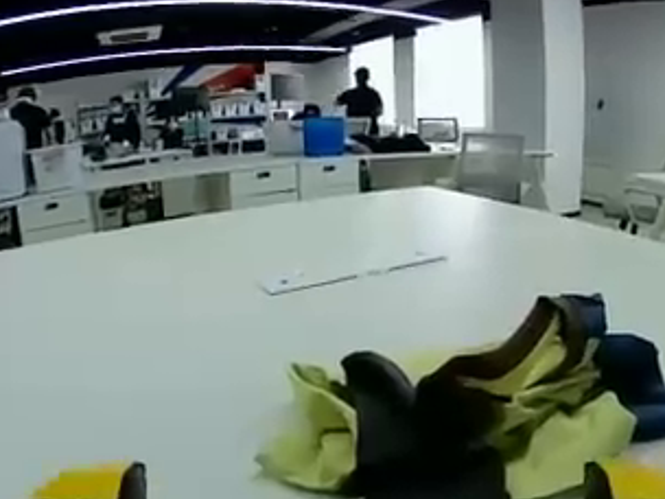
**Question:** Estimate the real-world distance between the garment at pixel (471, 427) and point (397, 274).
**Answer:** 1.3 feet

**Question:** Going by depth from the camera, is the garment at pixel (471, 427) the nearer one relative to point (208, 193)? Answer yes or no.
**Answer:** yes

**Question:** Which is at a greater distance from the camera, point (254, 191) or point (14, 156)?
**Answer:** point (254, 191)

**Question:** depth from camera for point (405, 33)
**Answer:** 19.7 feet

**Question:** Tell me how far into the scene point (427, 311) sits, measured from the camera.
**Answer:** 1.7 feet

